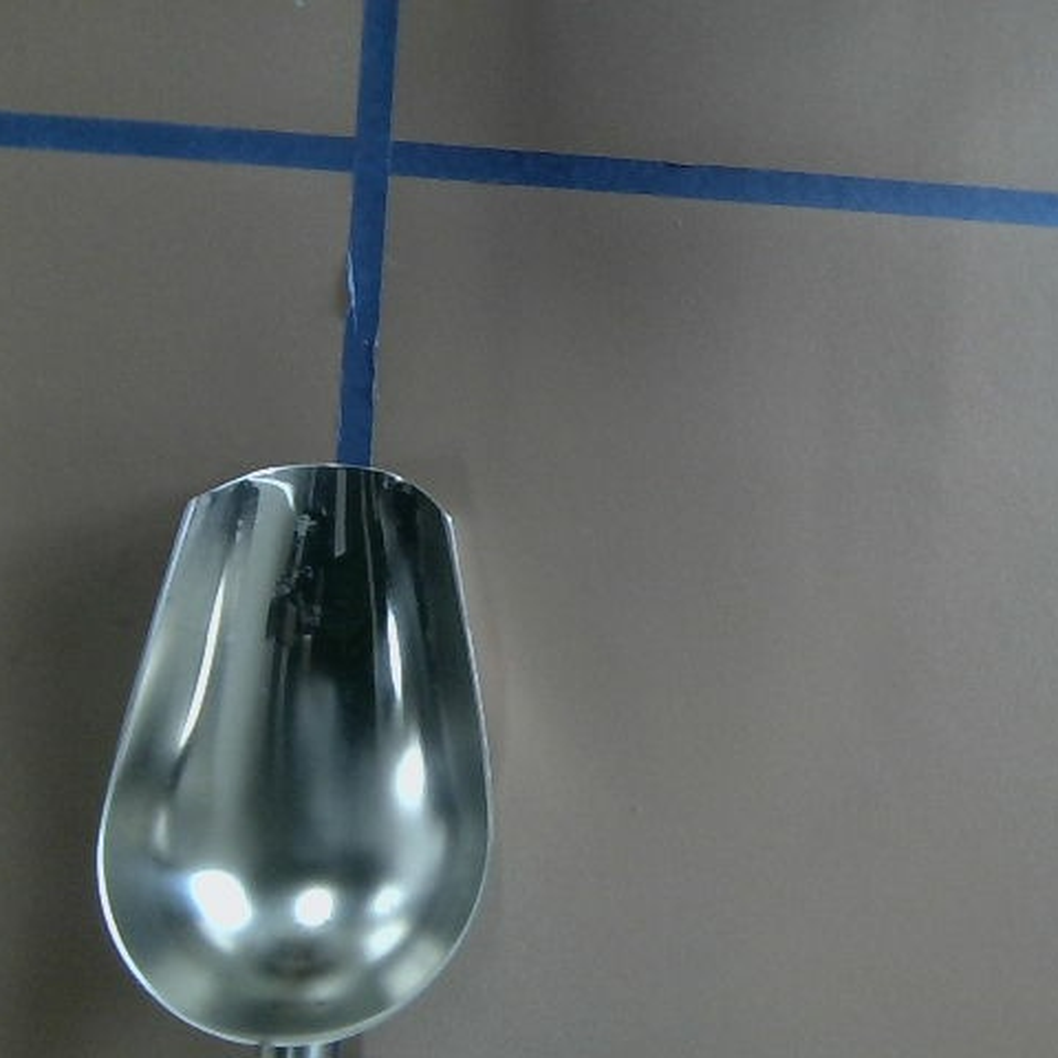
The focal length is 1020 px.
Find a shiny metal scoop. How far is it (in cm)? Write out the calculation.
Pixel: (294, 847)
Opposite edges: (129, 713), (489, 803)
Size in pixels = sqrt((489 - 129)^2 + (803 - 713)^2) = 371 px
Actual size ≈ 9.7 cm
Depth = focal length * actual size / size in pixels = 1020 * 9.7 / 371 = 26.7 cm
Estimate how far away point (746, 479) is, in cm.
30.5
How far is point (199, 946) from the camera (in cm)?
26.2
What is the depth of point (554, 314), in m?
0.300
